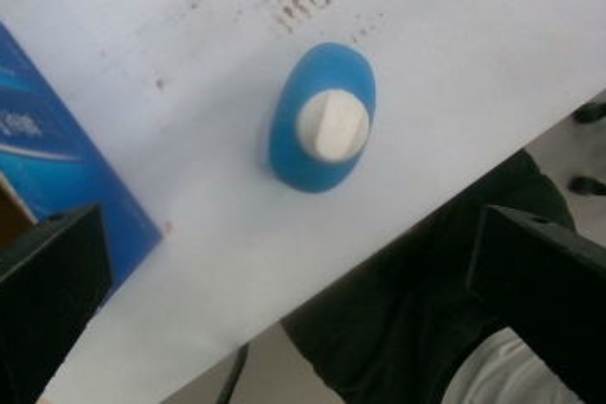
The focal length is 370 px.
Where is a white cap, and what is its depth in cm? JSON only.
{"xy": [332, 118], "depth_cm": 15.9}
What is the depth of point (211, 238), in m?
0.36
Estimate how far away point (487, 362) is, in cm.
40.6
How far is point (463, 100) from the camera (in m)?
0.35
